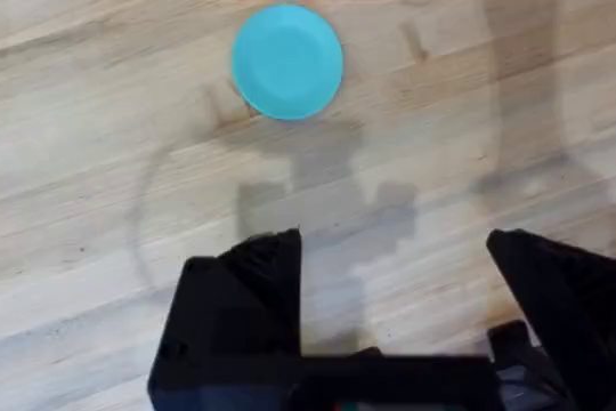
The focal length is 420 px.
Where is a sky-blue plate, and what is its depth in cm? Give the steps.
Location: (288, 50)
Edges: (232, 62), (342, 62)
Span in the image = 342 - 232 = 110 px
Real span: about 11.4 cm
Distance from the camera = focal length * real span / span in the image = 420 * 11.4 / 110 = 43.5 cm
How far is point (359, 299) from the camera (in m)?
0.474
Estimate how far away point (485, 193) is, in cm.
47.3
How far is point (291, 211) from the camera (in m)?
0.455
